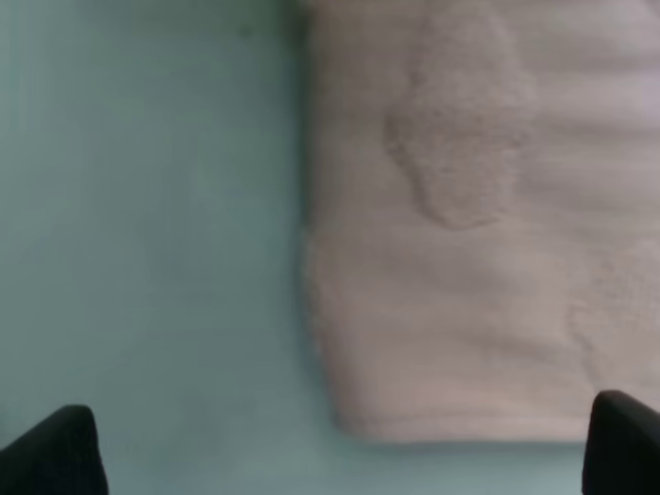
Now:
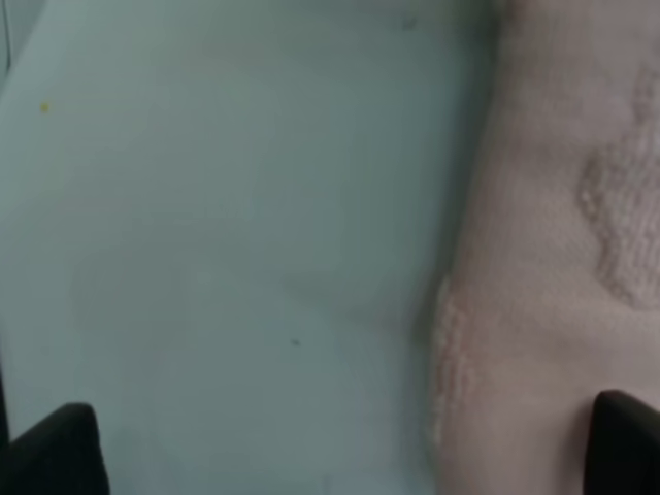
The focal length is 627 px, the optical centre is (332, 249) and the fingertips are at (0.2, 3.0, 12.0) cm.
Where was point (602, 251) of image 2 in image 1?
[414, 187]
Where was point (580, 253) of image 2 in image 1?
[398, 191]
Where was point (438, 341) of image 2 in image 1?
[305, 275]
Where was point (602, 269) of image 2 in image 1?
[417, 201]
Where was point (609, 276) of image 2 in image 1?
[424, 206]
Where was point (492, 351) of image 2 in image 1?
[345, 276]
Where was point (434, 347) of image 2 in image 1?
[303, 280]
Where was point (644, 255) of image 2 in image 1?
[444, 185]
